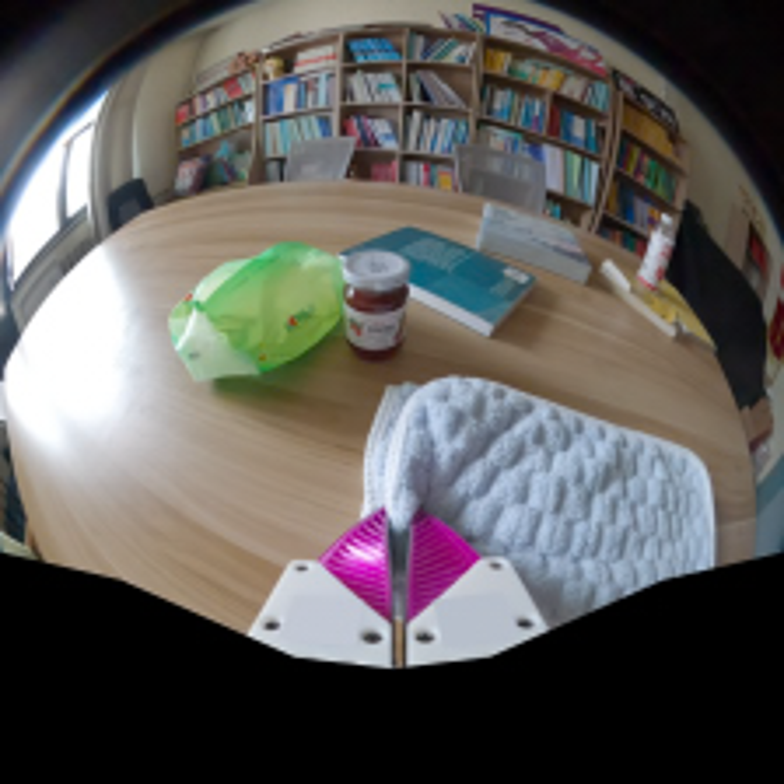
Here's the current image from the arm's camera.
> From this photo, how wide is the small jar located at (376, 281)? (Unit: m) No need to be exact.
0.05 m
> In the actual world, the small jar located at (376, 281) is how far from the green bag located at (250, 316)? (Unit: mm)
120 mm
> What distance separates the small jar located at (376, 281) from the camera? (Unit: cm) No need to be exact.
23 cm
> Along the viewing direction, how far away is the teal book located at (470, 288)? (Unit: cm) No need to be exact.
36 cm
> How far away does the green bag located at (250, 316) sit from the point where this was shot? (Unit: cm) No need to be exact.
25 cm
